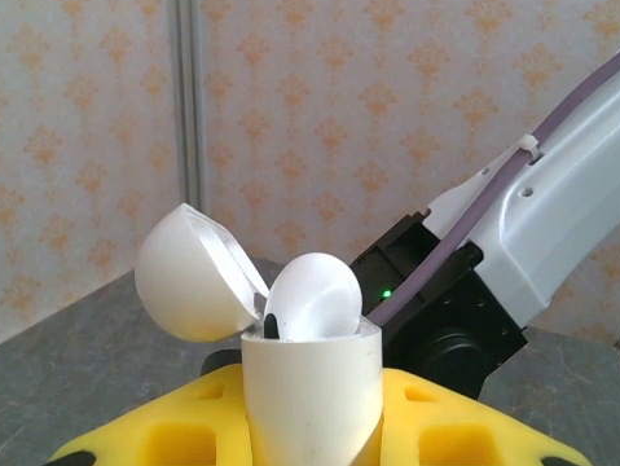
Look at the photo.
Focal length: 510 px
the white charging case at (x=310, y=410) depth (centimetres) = 6.8
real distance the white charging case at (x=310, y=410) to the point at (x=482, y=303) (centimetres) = 17.4
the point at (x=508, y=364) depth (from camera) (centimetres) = 62.8
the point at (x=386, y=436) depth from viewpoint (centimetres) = 6.9
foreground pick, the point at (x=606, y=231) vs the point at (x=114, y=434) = point at (x=114, y=434)
